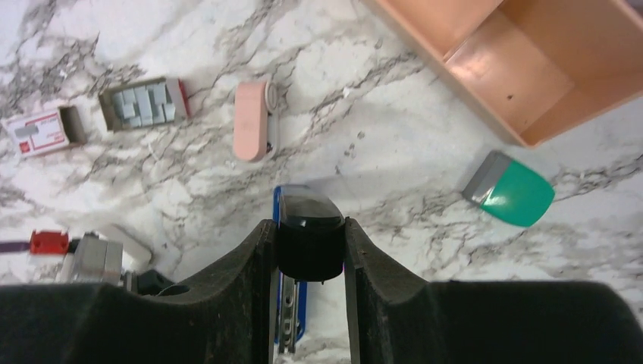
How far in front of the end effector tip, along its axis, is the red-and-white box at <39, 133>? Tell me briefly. Approx. 16.1 centimetres.
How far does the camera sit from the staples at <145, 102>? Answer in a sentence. It's 29.4 centimetres away.
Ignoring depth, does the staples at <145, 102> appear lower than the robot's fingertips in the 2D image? No.
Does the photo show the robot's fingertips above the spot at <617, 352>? Yes.
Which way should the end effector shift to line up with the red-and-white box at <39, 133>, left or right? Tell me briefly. Going by the photo, left.
